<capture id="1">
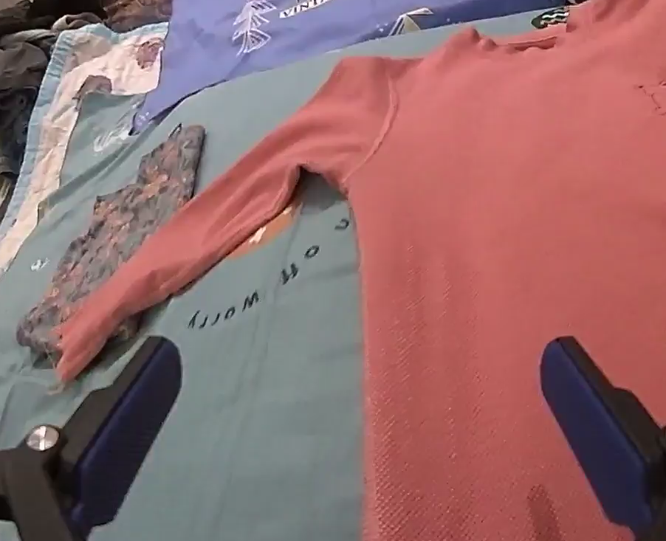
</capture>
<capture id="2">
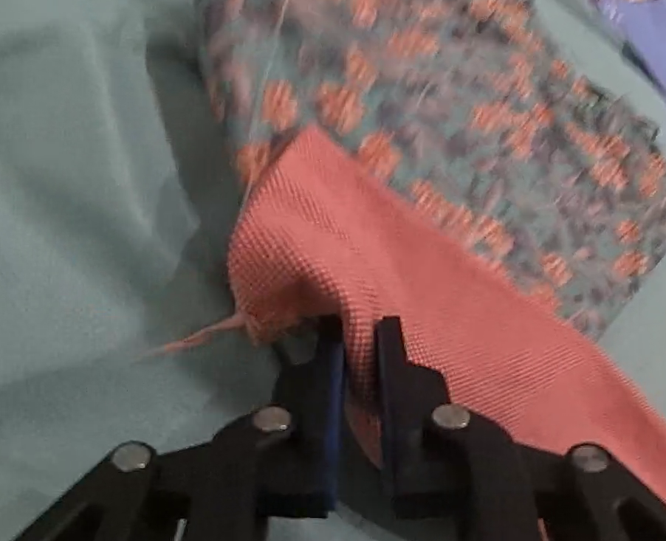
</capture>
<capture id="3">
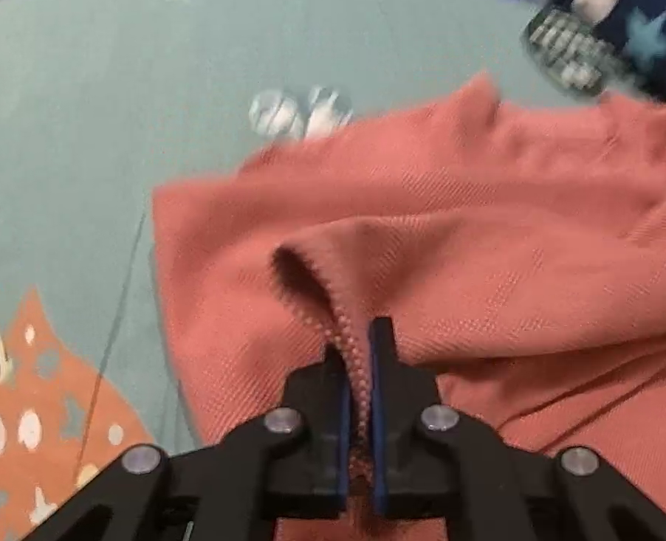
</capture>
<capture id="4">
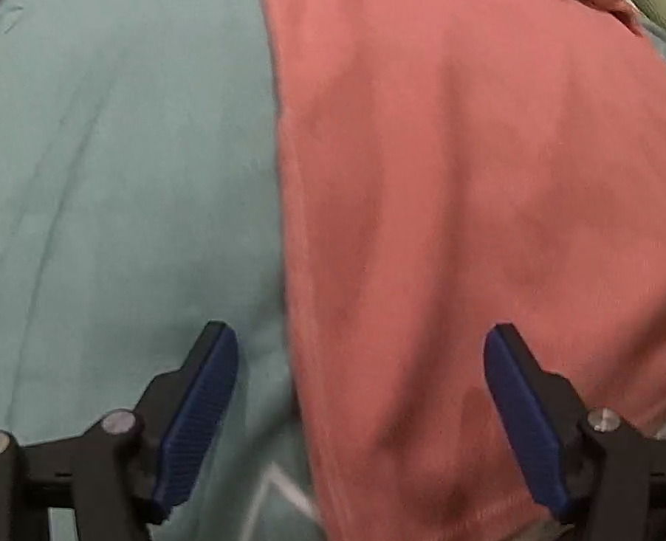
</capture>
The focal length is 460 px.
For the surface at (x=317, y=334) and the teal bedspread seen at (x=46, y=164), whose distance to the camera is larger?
teal bedspread seen at (x=46, y=164)
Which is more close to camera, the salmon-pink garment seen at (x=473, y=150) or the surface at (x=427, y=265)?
surface at (x=427, y=265)
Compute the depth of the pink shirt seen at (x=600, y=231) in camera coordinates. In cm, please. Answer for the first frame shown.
20.1
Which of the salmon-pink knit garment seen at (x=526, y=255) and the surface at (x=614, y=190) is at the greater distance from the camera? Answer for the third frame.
surface at (x=614, y=190)
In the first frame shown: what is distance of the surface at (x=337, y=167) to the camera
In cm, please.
30.8
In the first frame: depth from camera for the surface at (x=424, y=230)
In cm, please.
24.5
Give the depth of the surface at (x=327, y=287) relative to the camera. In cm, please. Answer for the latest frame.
12.7
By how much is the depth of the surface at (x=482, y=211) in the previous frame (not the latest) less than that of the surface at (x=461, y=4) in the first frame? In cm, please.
46.6
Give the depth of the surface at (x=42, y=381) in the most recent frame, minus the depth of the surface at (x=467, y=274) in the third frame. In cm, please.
-4.1
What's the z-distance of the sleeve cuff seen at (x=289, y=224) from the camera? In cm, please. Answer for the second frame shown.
11.9
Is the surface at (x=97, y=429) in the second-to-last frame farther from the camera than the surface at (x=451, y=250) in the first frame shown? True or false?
false
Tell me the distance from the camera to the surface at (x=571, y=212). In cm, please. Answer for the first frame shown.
21.8
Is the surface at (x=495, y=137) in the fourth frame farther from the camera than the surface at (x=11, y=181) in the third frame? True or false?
false
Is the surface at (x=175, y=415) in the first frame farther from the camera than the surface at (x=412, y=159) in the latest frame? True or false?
true
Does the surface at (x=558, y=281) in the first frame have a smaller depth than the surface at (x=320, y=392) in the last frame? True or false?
false
